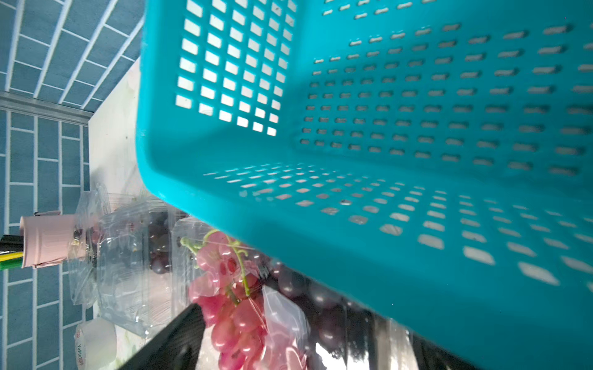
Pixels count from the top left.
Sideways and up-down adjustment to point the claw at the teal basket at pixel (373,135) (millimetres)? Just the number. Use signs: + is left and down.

(-54, -53)

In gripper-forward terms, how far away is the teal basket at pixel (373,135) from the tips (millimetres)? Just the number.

91

